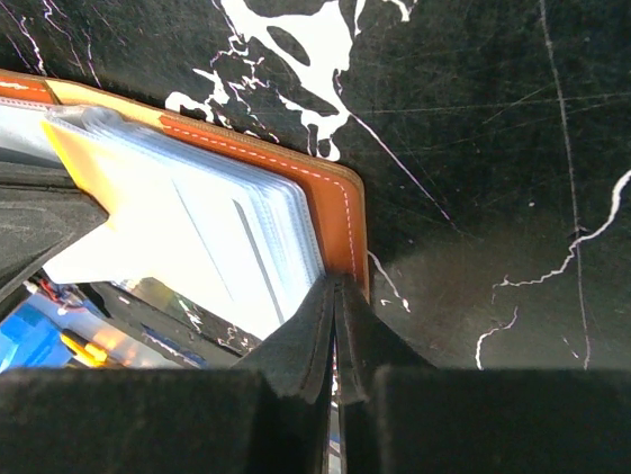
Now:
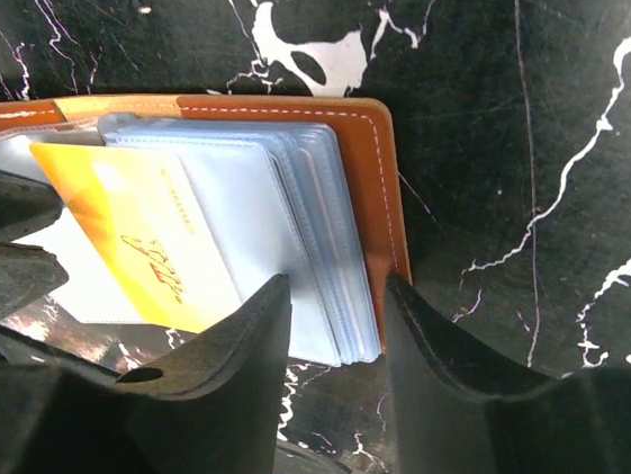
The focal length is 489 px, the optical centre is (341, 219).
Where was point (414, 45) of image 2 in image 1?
[405, 18]
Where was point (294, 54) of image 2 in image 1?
[270, 29]
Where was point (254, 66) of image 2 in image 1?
[232, 43]
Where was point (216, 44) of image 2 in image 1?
[190, 17]
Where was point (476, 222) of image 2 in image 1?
[504, 235]
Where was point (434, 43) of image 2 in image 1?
[430, 15]
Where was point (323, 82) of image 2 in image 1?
[307, 63]
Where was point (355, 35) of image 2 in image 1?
[333, 5]
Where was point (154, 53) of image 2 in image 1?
[135, 27]
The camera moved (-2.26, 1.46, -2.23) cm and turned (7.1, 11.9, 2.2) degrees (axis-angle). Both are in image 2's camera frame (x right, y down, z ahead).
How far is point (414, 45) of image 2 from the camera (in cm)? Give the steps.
In image 1: (405, 18)
Lens distortion: small
Corrected for the turn = (405, 18) rotated by (-7.1, -11.9, -2.2) degrees = (296, 86)
Disparity in x = 296 - 414 = -118 px
Pixels from centre = 296 - 341 = -45 px
Depth = (focal length * move right - pixels from centre * move ahead) / disparity = (489 * (-2.26) - (-45) * (-2.23)) / (-118) = (-1105.14 - 100.35) / (-118) = -1205.49 / (-118) = 10.2 cm
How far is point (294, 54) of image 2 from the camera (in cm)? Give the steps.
In image 1: (270, 29)
Lens distortion: small
Corrected for the turn = (270, 29) rotated by (-7.1, -11.9, -2.2) degrees = (160, 93)
Disparity in x = 160 - 294 = -134 px
Pixels from centre = 160 - 341 = -181 px
Depth = (focal length * move right - pixels from centre * move ahead) / disparity = (489 * (-2.26) - (-181) * (-2.23)) / (-134) = (-1105.14 - 403.63) / (-134) = -1508.77 / (-134) = 11.3 cm
